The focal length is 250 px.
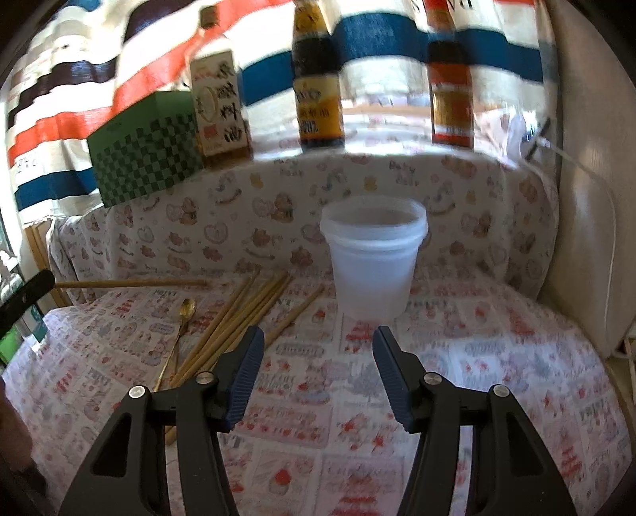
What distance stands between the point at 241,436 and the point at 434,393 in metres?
0.145

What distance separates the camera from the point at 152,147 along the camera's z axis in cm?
22.4

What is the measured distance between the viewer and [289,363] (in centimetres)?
20.0

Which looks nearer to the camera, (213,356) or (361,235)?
(361,235)

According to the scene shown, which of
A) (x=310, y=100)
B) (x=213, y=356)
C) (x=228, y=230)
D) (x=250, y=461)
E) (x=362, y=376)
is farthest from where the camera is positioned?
(x=228, y=230)

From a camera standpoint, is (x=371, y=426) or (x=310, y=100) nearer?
(x=371, y=426)

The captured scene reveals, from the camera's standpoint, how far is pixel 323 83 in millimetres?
229

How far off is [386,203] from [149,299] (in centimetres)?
34.9

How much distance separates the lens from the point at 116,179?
0.248 metres

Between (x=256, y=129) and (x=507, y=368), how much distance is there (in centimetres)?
42.1

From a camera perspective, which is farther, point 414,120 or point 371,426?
point 414,120

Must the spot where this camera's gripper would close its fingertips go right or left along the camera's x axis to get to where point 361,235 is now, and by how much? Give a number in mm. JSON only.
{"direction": "right", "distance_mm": 31}

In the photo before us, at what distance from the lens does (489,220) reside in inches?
10.26

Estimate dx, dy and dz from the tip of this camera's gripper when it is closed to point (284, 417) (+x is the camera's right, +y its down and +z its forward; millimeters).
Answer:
(-26, 74, 26)

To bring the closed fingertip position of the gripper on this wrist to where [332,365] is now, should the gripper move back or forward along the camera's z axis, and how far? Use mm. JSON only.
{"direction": "forward", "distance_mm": 64}

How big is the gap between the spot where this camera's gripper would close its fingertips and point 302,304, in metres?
0.139

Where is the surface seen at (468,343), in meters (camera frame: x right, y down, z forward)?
(0.140, 0.071, 0.190)

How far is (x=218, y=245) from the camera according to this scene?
1.039 ft

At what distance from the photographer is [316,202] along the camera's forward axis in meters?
0.277

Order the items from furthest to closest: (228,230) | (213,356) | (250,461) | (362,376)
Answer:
1. (228,230)
2. (213,356)
3. (362,376)
4. (250,461)

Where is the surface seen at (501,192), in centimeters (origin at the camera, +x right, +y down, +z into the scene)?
(23.0, -9.5, 23.3)

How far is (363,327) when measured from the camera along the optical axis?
22.8 cm

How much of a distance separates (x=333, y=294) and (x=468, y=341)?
0.156 m

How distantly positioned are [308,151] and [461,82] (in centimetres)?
22.9

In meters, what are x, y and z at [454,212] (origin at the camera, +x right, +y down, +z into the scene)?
(0.169, -0.068, 0.263)

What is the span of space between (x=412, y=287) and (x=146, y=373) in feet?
1.020

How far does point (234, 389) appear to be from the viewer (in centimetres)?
7.1
